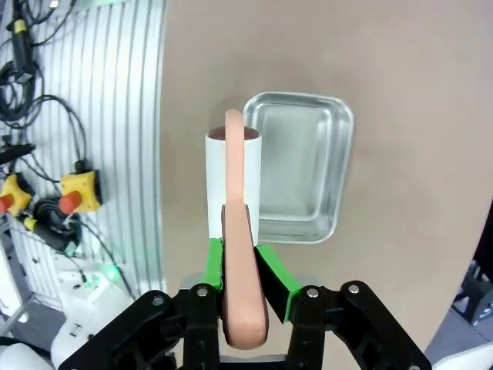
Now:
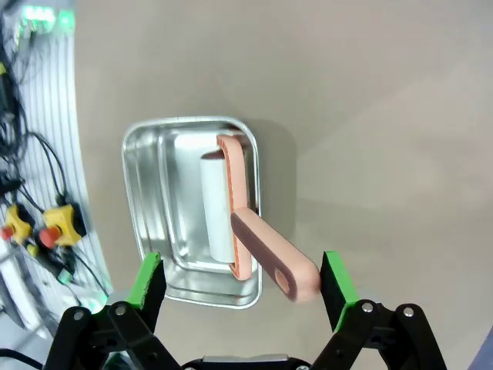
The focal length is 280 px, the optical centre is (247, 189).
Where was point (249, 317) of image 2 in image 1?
[296, 262]
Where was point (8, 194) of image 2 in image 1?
[8, 163]
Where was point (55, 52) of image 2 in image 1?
[94, 17]
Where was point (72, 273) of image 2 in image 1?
[76, 245]
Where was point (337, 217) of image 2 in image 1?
[371, 179]
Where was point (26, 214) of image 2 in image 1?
[25, 184]
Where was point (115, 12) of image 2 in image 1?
out of view
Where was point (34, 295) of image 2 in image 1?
[19, 275]
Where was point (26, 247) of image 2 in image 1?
[23, 219]
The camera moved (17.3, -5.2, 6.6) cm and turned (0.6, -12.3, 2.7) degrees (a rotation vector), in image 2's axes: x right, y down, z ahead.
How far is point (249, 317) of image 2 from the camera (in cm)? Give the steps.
Same point in image 1: (296, 262)
Lens distortion: too large to triangulate
Estimated depth ≈ 34.1 cm
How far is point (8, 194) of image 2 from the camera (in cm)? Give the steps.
Same point in image 1: (8, 163)
Lens distortion: too large to triangulate
Estimated depth ≈ 58.1 cm
